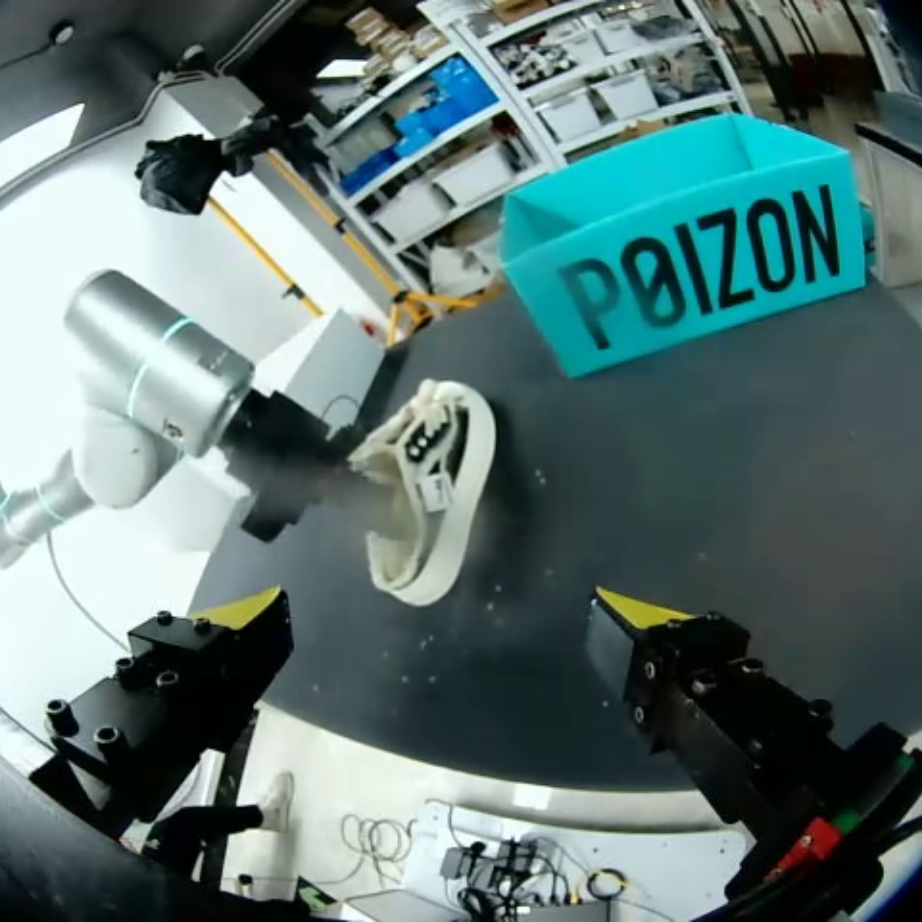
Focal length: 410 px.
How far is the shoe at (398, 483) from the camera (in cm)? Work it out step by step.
True span: about 12.3 cm
Endpoints: (354, 470), (476, 506)
Apparent span = sqrt((476 - 354)^2 + (506 - 470)^2) = 127 px
Distance from the camera = focal length * true span / apparent span = 410 * 12.3 / 127 = 39.7 cm
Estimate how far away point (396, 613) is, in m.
0.379
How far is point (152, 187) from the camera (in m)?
1.020
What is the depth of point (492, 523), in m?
0.380
